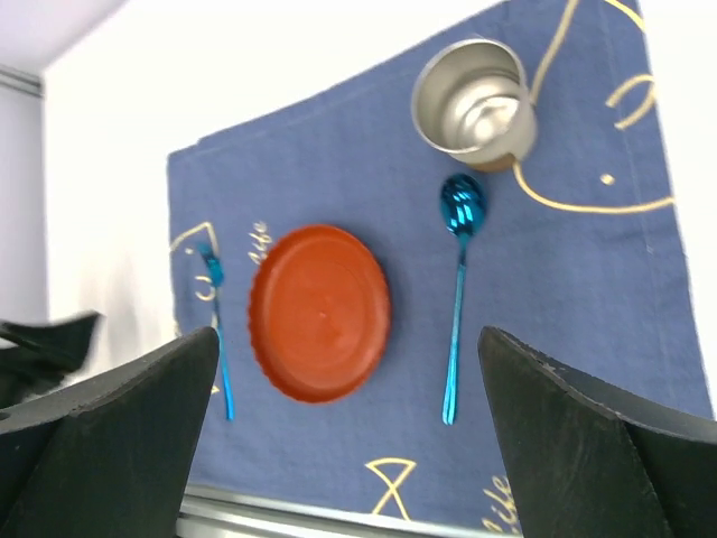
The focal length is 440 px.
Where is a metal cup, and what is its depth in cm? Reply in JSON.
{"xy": [472, 107], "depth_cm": 36.3}
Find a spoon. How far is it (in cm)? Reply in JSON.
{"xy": [464, 204], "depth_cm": 35.0}
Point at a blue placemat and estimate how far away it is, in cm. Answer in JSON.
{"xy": [576, 260], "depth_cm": 32.4}
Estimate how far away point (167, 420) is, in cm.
10.8
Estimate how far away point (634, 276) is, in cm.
30.4
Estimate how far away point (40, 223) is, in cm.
82.4
